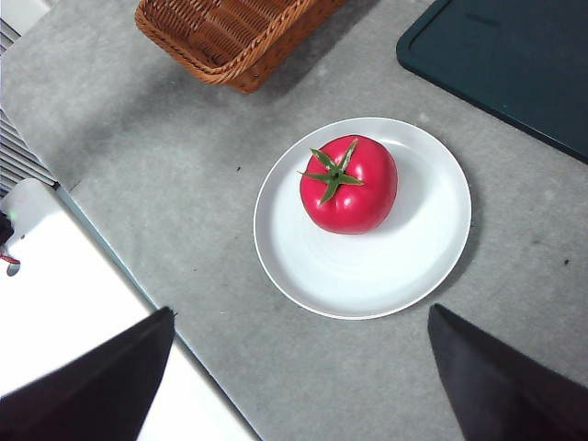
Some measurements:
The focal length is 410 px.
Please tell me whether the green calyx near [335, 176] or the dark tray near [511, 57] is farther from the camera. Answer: the dark tray
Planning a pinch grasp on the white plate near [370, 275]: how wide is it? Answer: approx. 18.4 cm
